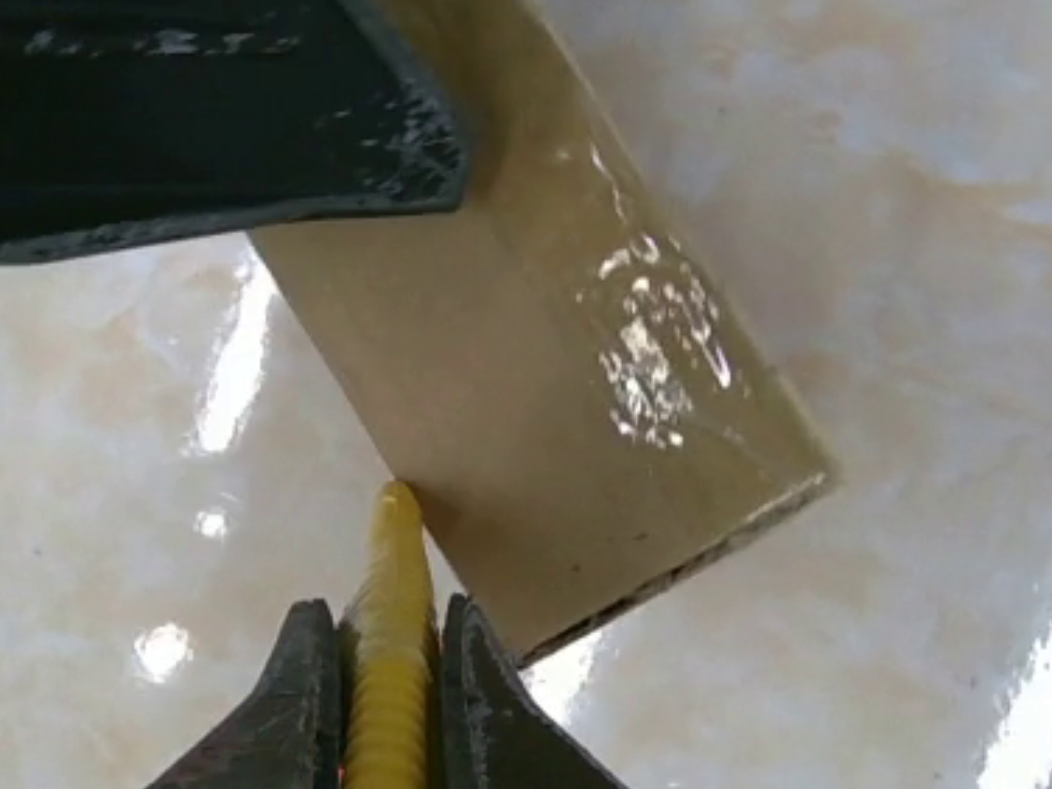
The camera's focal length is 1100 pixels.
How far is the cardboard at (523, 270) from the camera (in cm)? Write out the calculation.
True span ≈ 5.8 cm
Endpoints: (345, 385), (648, 190)
Span in pixels = sqrt((648 - 345)^2 + (385 - 190)^2) = 360 px
Distance = focal length * true span / span in pixels = 1100 * 5.8 / 360 = 17.7 cm
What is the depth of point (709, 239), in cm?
26.3
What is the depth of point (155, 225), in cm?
13.7
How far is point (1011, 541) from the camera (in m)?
0.249
